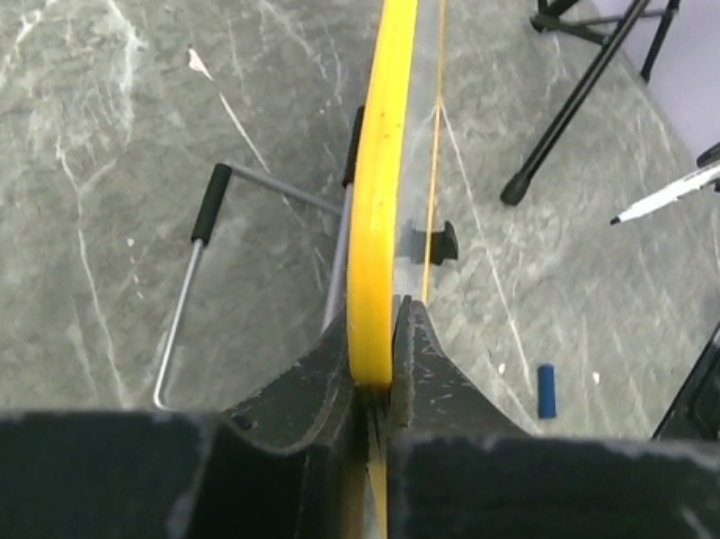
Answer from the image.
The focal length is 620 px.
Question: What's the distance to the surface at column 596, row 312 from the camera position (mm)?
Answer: 529

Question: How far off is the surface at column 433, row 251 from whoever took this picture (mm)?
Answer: 439

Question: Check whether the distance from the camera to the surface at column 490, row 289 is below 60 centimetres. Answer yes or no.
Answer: Yes.

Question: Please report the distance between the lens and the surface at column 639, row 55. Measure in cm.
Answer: 77.6

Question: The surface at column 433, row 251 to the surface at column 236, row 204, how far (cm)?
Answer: 14.4

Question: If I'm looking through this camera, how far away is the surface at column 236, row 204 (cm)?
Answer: 37.7

